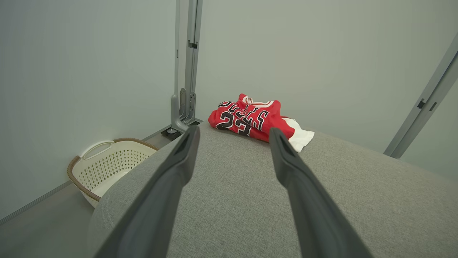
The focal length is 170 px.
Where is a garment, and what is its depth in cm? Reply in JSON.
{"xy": [250, 120], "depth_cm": 37.2}
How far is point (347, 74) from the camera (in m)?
0.616
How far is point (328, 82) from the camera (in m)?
0.646
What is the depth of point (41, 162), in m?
0.442
